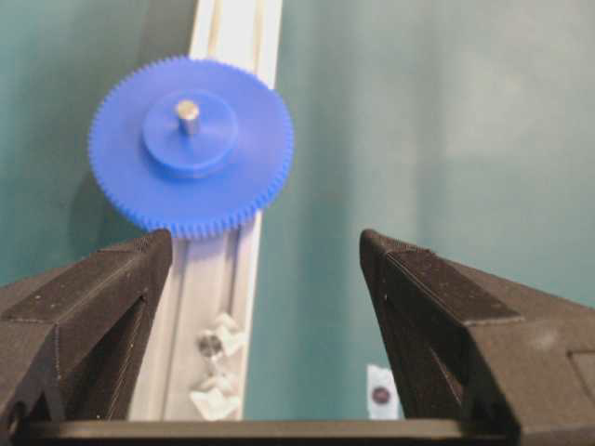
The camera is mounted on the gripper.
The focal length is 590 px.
### what depth is the shaft at pixel (188, 113) at
33.9 cm or so.

### Give me the range from the camera to the surface at (124, 231).
Roughly 38.4 cm.

### Can you tell if the surface at (229, 346) is more than 70 cm away from the camera? Write 1 for yes and 0 for no.
0

